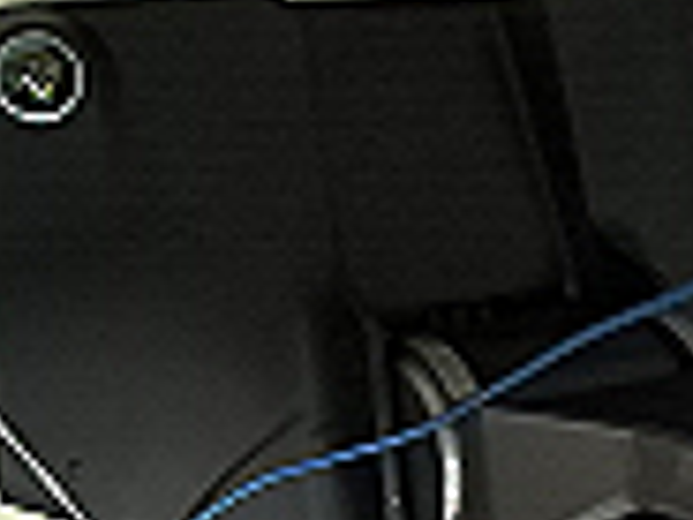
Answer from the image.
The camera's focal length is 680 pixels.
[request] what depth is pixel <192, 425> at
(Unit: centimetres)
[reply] It's roughly 39.8 cm from the lens.
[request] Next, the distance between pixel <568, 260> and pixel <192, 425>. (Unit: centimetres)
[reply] Roughly 29.8 cm.
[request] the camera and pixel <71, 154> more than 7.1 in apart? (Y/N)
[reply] Y.
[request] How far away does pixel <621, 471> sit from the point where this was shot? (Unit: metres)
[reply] I'd estimate 0.294 m.
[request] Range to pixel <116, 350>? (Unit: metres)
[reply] 0.396 m from the camera.
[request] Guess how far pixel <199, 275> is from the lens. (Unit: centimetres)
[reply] It's roughly 41.5 cm from the lens.
